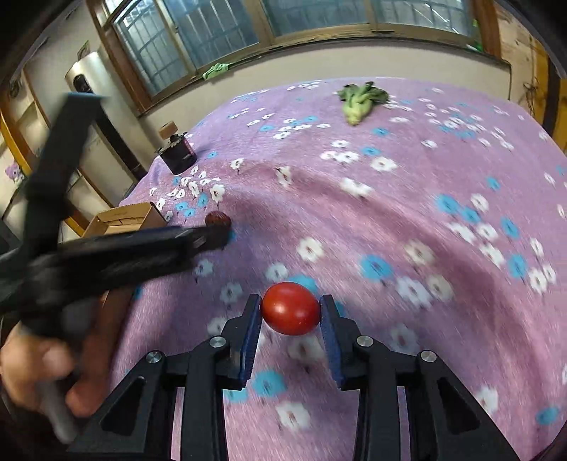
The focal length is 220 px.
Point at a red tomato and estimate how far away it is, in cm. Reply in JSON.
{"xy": [290, 309], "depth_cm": 10.5}
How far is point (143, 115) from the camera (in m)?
1.392
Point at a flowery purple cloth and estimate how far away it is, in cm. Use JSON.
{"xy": [449, 170], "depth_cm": 17.6}
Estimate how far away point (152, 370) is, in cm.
5.6
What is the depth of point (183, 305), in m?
0.175
